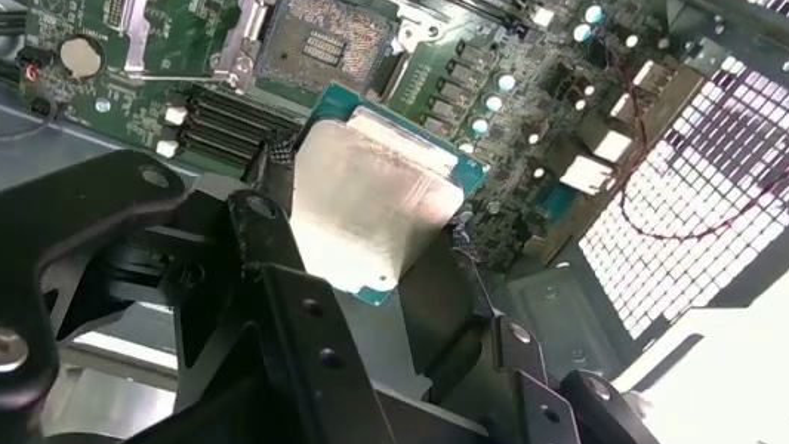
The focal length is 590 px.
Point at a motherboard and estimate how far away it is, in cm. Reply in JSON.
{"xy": [498, 18], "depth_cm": 28.5}
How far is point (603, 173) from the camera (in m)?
0.302
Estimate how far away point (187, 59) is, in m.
0.302
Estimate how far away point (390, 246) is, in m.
0.154
